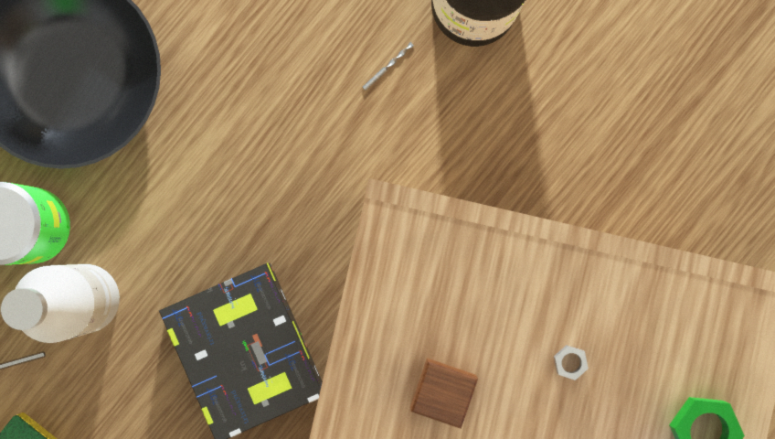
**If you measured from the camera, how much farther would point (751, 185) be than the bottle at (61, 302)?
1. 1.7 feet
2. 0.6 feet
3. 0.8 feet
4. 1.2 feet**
2

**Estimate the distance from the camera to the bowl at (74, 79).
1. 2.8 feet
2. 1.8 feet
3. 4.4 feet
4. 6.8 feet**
3

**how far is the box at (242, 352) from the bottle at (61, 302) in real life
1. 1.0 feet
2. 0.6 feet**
2

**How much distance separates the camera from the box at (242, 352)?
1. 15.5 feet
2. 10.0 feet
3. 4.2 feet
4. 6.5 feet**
3

